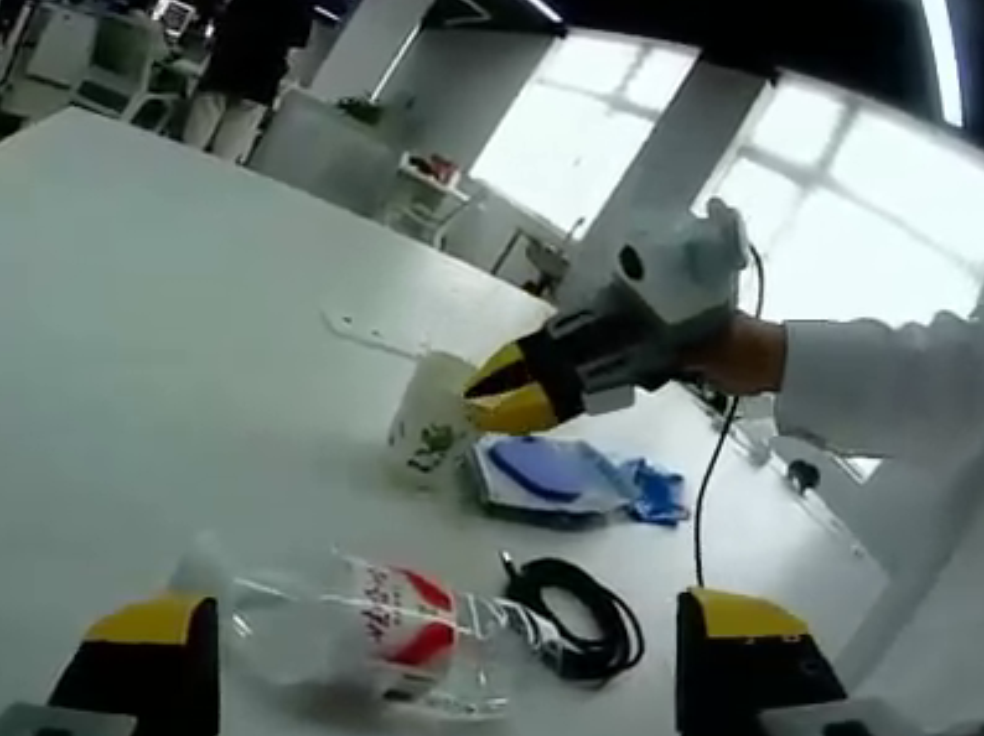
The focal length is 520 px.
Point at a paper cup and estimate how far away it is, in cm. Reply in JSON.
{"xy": [427, 437], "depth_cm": 34.9}
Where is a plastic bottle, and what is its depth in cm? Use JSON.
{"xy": [335, 623], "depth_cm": 17.9}
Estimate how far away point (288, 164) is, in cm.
151.4
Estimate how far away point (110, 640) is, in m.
0.073
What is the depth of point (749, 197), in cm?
254.3
